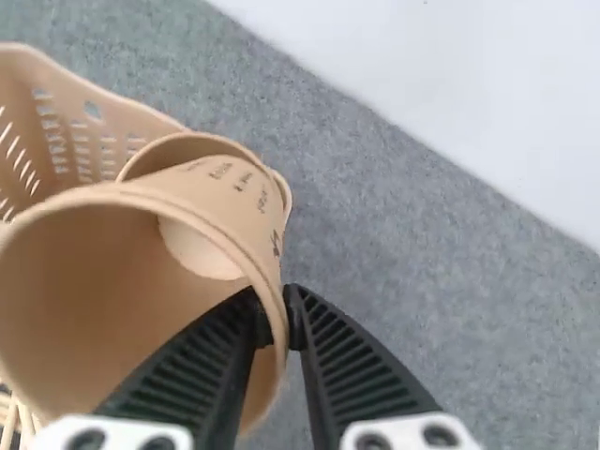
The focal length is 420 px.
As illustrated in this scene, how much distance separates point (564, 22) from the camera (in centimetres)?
33.5

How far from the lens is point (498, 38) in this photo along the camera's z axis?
364 millimetres

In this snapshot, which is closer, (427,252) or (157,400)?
(157,400)

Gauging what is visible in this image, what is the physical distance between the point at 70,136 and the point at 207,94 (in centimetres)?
17.2

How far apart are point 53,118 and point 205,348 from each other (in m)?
0.192

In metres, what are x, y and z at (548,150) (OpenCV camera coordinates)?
(0.255, -0.080, 0.452)

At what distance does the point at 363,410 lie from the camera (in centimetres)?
8.4

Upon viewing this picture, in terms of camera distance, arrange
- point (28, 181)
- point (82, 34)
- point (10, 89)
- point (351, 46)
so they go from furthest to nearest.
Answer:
point (351, 46) → point (82, 34) → point (28, 181) → point (10, 89)

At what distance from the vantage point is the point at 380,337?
0.399 meters

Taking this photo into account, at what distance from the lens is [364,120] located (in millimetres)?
464

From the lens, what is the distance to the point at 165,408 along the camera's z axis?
0.082 m

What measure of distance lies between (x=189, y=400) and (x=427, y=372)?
0.370 metres

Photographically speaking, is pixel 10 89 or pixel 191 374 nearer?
pixel 191 374

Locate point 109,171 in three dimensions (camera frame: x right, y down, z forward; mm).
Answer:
(-128, -35, 271)

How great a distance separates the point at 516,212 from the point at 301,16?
1.129 ft

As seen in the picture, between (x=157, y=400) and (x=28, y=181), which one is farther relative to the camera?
(x=28, y=181)

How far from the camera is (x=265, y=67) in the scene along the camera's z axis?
1.405 ft

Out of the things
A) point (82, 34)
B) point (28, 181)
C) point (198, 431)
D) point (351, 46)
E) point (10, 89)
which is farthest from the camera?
point (351, 46)

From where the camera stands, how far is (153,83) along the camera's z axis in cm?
37.4

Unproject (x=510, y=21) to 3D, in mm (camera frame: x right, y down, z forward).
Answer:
(165, -168, 348)

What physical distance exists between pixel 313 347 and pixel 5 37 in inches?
14.91

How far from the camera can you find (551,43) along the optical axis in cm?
35.3

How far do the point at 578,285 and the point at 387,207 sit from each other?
29.2cm
